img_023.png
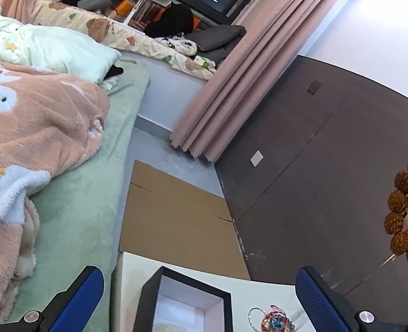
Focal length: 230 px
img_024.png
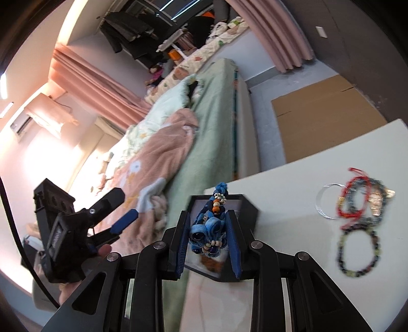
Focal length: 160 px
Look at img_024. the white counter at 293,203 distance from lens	20.1 centimetres
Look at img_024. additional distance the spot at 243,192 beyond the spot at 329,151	8.5 centimetres
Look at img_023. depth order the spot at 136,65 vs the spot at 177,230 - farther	the spot at 136,65
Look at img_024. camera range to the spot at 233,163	51.7 centimetres
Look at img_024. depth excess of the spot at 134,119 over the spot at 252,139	110.5 centimetres
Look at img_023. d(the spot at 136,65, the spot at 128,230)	106.4 centimetres
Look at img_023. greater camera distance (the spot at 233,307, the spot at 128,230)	the spot at 128,230
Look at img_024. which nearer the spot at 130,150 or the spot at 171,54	the spot at 130,150
